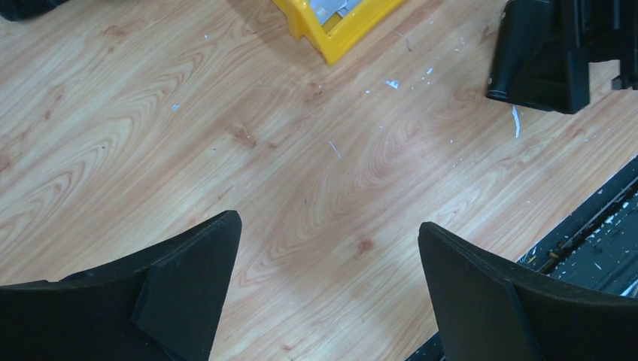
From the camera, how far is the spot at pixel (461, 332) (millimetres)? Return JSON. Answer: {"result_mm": 101}
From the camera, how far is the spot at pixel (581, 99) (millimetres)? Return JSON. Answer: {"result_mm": 255}
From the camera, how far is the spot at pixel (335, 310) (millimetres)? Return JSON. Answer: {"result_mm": 330}
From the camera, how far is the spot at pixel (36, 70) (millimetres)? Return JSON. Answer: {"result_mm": 341}
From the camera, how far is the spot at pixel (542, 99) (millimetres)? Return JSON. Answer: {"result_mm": 290}
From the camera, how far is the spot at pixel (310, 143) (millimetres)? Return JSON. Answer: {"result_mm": 340}
